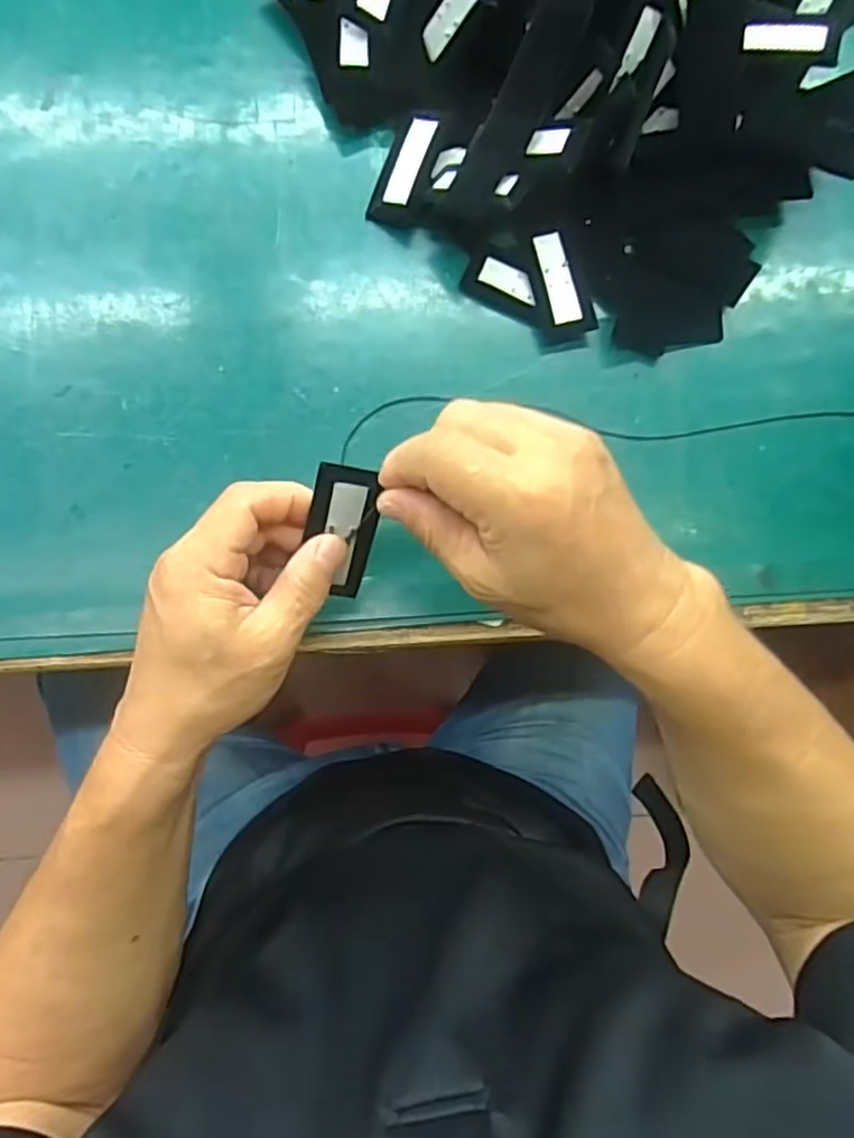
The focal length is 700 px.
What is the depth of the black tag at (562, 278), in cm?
42.7
